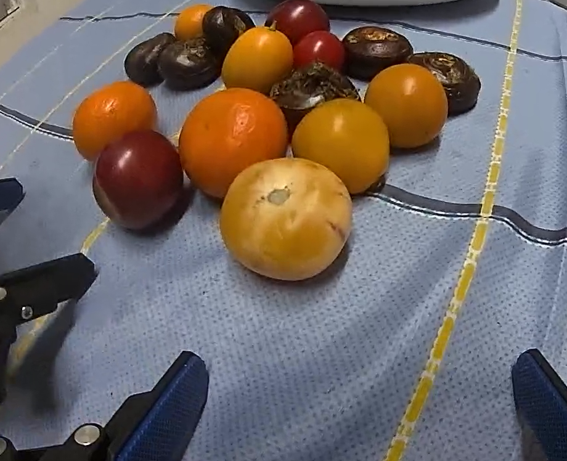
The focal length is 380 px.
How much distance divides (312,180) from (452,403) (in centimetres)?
8.1

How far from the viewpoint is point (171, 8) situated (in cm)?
33.8

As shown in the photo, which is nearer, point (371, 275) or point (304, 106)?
point (371, 275)

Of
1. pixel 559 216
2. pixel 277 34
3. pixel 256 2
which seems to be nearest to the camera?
pixel 559 216

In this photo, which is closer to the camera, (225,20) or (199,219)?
(199,219)

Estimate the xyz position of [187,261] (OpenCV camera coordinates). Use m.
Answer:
(-0.038, 0.011, 0.146)

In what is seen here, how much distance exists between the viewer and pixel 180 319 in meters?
0.13

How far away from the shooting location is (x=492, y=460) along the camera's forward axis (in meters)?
0.08

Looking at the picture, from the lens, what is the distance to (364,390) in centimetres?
10.4

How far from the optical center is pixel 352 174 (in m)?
0.13

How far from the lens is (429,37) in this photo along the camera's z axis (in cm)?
22.4

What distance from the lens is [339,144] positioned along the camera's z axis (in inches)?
5.16

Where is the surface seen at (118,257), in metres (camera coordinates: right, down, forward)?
(-0.073, 0.011, 0.154)

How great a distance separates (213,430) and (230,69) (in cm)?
15.9

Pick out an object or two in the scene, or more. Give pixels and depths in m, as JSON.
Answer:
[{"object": "pale yellow fruit", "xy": [286, 218], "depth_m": 0.112}, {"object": "plum", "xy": [138, 180], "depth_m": 0.136}]

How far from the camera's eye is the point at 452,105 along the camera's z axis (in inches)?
6.46

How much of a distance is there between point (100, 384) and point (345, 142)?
0.13m

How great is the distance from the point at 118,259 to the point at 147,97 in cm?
8.2
